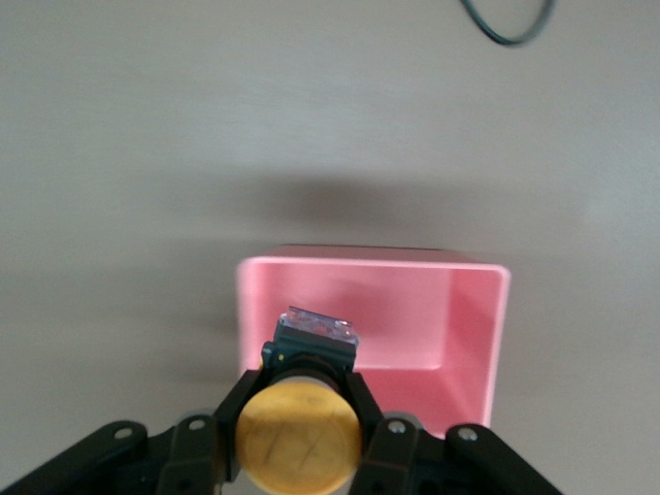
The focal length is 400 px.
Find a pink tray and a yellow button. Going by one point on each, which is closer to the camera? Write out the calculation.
Pink tray: pixel (425, 308), depth ≈ 29.0 cm
Yellow button: pixel (296, 428), depth ≈ 12.0 cm
Compare the depths: 12.0 < 29.0
Closer to the camera: yellow button
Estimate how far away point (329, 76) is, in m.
0.258
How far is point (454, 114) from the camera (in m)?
0.265
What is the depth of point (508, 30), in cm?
25.5
